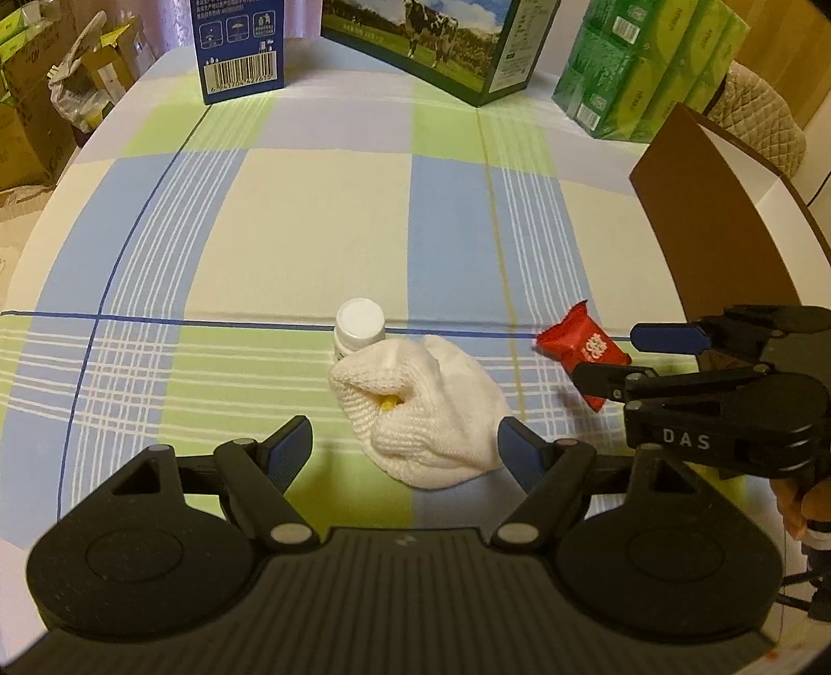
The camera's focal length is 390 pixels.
[request] Cutting a strip off one side of this photo to lose the red packet at pixel (575, 340) but keep the white bottle at pixel (359, 322), which side should I cut, left or right?
[reply] right
[request] A bar sliding in from the left side of the image would reach which one last, the white bottle at pixel (359, 322) or the red packet at pixel (575, 340)?
[reply] the red packet
